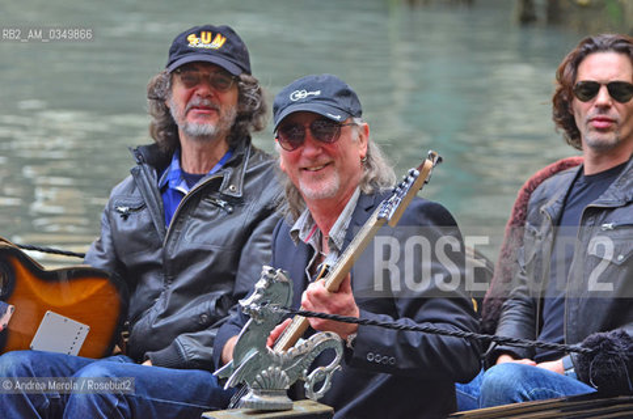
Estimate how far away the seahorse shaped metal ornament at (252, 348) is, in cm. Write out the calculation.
Endpoints: (281, 269), (233, 406)
Physical span ≈ 34.1 cm
Span in pixels = √((281 − 233)² + (406 − 269)²) = 145 px
Focal length ≈ 2410 px
Distance from the camera = focal length × physical span ÷ span in pixels = 2410 × 34.1 ÷ 145 = 566.8 cm
